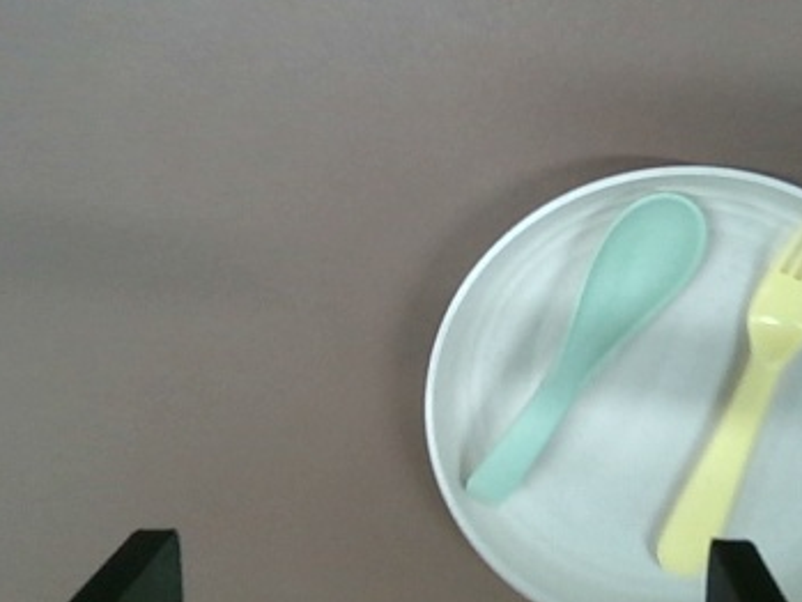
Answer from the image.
If you reflected this image in a mirror held along its side edge, would the reflection show the spoon located at x=649, y=253 to the right or left of the fork located at x=787, y=304? Answer: right
To bring the fork located at x=787, y=304 to the middle of the view, should the viewport pan left or right? Answer: right
